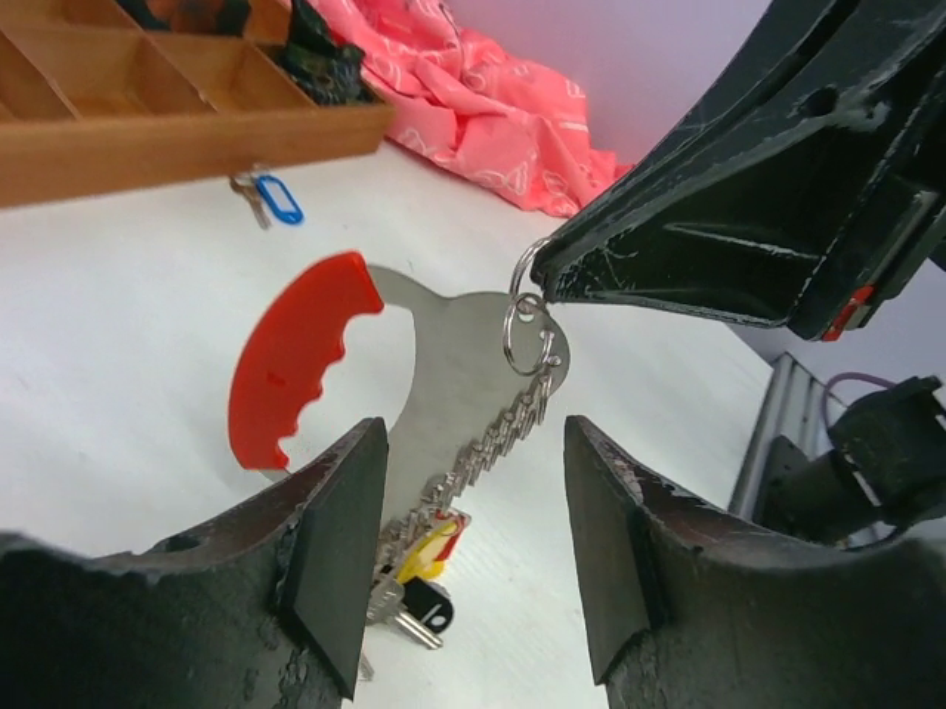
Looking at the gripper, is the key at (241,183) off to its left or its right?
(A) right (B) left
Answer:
(B) left
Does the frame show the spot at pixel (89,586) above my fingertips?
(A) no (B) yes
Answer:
(A) no
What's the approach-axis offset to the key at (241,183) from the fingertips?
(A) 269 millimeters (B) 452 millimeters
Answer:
(A) 269 millimeters
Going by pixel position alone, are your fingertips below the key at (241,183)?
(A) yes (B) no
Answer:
(A) yes
